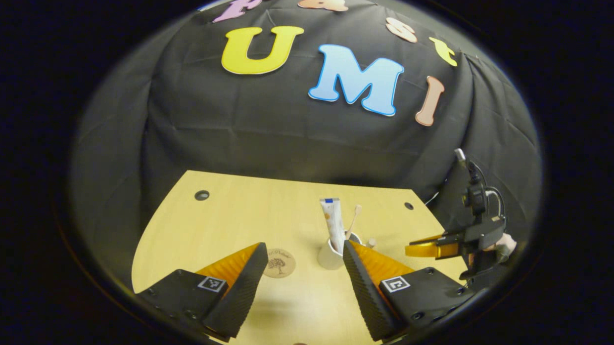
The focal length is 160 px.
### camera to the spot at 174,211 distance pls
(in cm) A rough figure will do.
37cm or so.

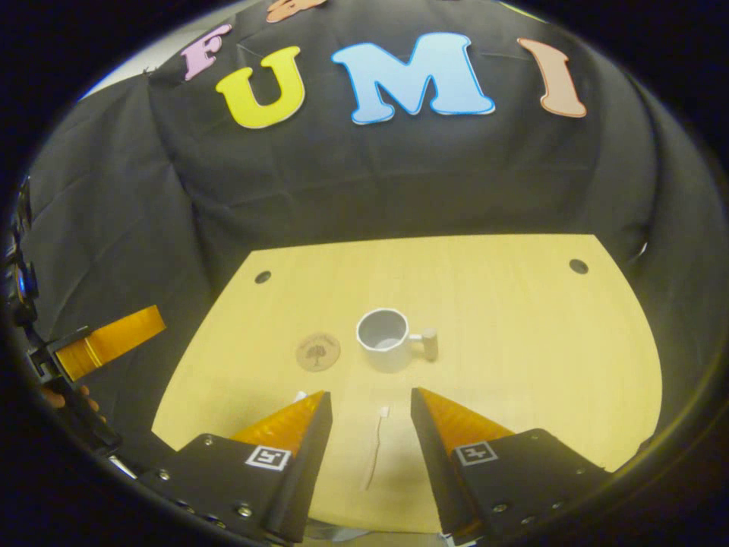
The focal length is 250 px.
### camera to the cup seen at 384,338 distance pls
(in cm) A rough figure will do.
41cm or so.

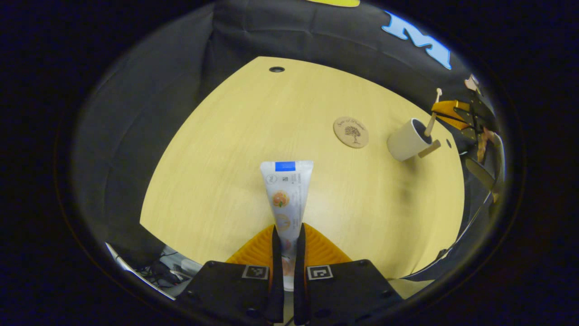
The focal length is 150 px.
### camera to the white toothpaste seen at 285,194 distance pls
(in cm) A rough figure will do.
10cm or so.

